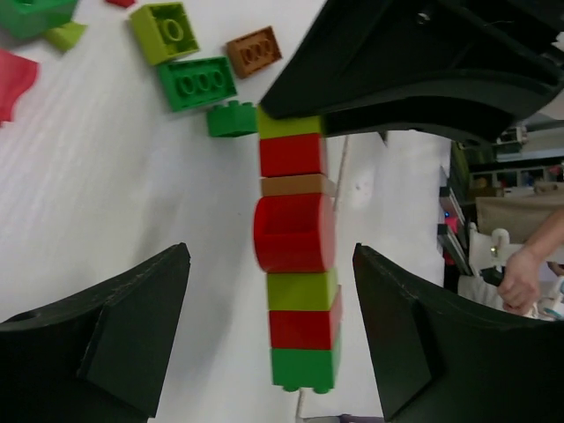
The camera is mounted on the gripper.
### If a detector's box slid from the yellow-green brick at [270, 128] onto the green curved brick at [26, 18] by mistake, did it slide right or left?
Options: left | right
left

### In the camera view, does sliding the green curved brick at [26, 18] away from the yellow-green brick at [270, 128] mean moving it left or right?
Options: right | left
left

